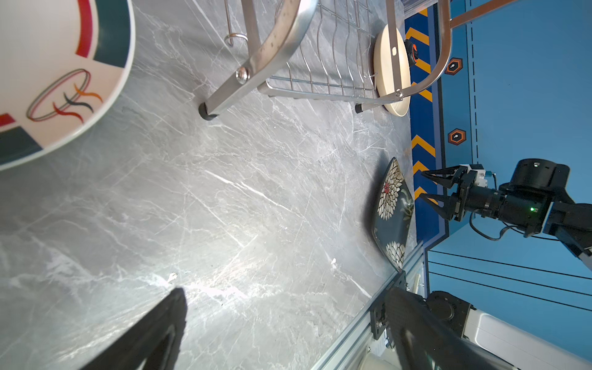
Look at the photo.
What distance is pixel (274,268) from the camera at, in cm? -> 25.7 cm
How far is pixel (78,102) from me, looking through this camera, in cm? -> 13.0 cm
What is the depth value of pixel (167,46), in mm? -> 180 mm
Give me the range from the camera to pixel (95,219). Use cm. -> 14.6 cm
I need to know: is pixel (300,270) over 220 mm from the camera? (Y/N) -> Y
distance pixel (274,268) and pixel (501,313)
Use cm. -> 77.2 cm
